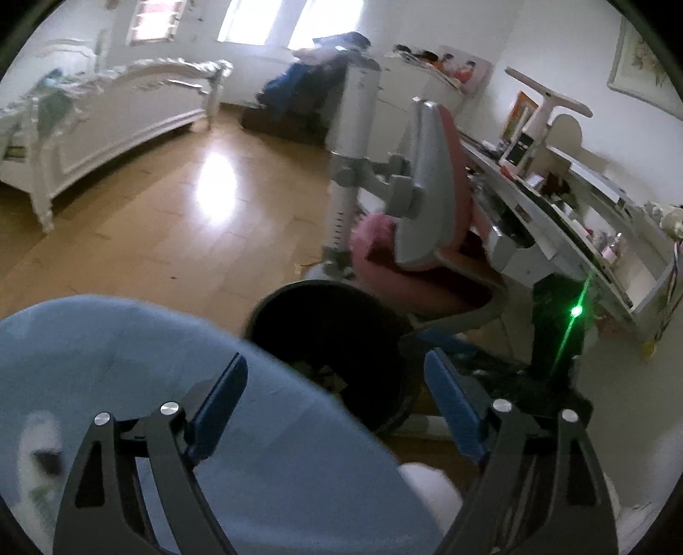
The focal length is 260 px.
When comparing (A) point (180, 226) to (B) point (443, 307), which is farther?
(A) point (180, 226)

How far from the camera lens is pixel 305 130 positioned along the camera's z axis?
2221 mm

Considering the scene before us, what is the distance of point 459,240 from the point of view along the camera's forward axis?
492mm

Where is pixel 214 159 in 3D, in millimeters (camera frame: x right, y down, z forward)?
(-854, -882, 1565)

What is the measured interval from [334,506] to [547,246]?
1.196 feet

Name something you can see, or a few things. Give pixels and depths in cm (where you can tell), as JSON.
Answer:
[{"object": "blue-clothed table", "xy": [106, 354]}, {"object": "wooden floor", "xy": [141, 238], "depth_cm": 91.2}]

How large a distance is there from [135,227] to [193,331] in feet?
3.756

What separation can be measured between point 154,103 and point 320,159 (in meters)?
1.468

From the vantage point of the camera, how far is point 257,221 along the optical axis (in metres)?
1.248

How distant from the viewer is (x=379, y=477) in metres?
0.161

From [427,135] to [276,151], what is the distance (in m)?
1.842

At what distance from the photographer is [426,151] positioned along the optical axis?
479 mm

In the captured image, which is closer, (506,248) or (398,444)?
(506,248)

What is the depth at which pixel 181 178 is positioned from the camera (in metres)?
1.299

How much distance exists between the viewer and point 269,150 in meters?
1.942

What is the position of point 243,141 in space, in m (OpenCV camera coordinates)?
(-0.799, -1.239, 1.931)

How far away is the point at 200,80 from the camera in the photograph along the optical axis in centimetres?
143.8

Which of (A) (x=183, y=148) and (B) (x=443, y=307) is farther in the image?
(A) (x=183, y=148)
